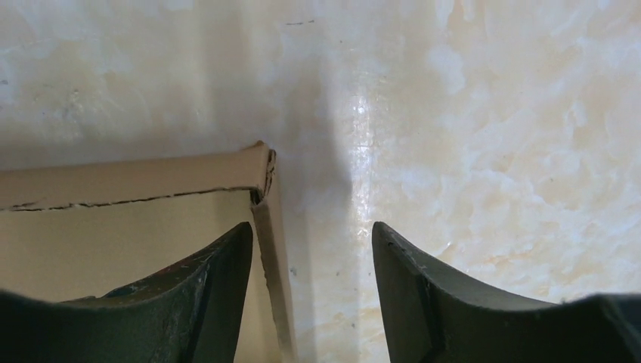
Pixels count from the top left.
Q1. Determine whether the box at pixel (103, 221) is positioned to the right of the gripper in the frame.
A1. nope

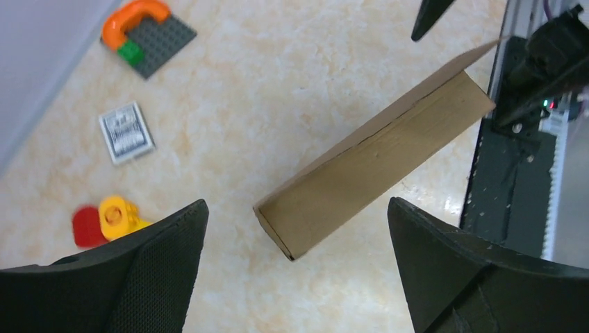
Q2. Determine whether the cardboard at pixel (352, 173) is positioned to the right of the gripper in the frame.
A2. yep

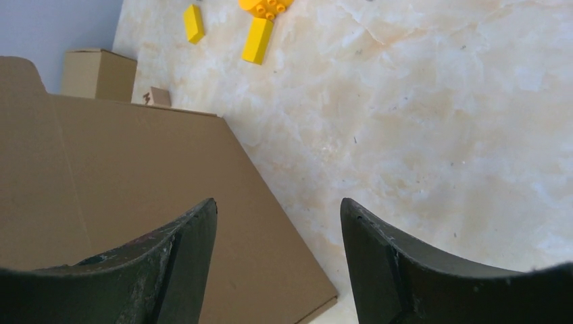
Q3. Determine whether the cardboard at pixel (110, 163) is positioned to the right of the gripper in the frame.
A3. nope

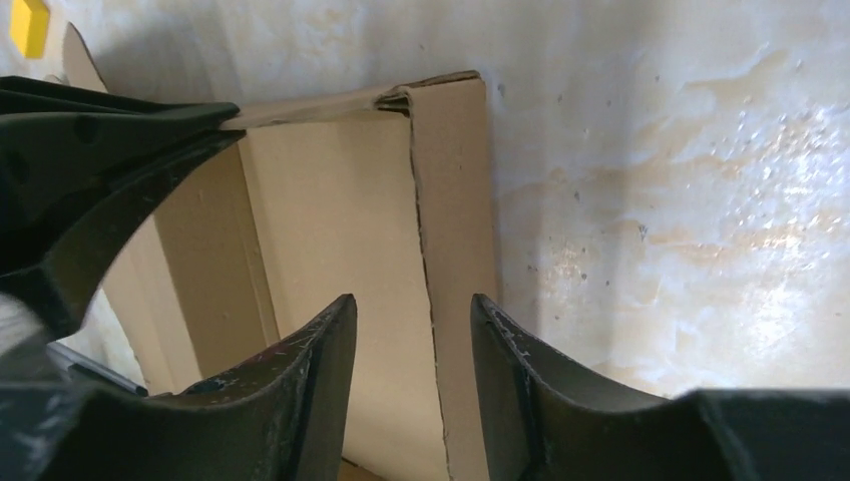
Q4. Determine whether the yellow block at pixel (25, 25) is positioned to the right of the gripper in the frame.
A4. nope

